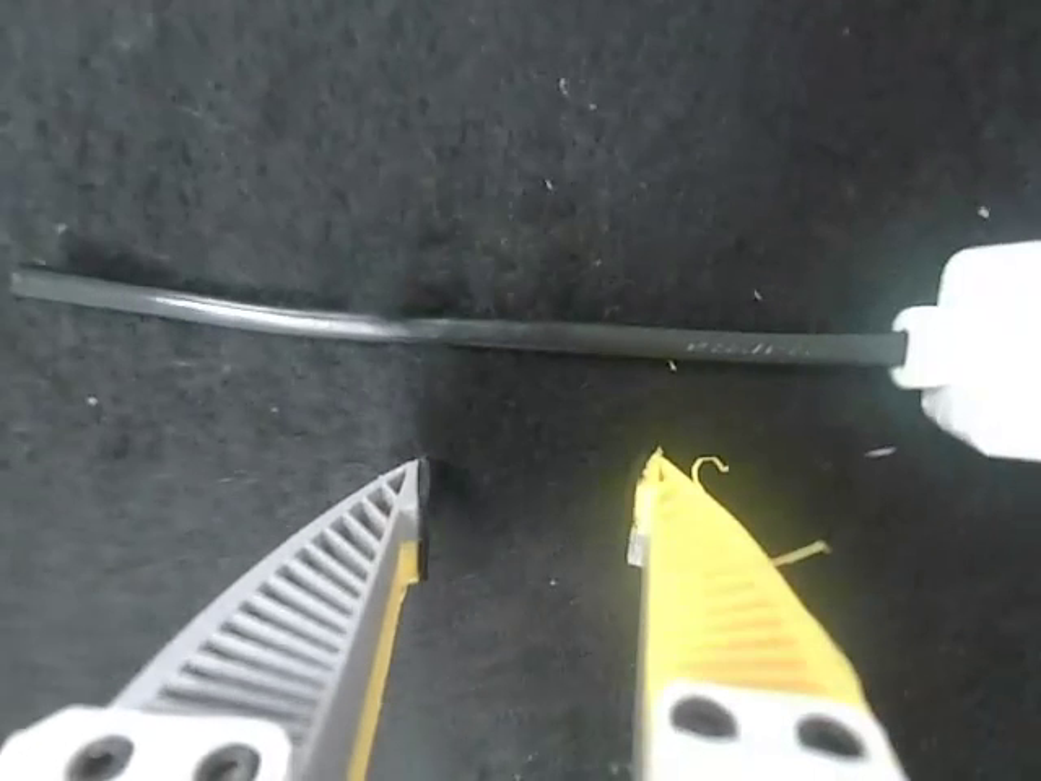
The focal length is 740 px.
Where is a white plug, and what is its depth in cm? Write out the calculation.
Pixel: (973, 366)
Edges: (966, 249), (966, 441)
Apparent span = 441 − 249 = 192 px
Real span ≈ 2.8 cm
Depth = focal length × real span / apparent span = 740 × 2.8 / 192 = 10.8 cm
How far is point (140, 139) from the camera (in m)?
0.11
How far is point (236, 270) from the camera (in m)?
0.12
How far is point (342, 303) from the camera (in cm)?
11.7
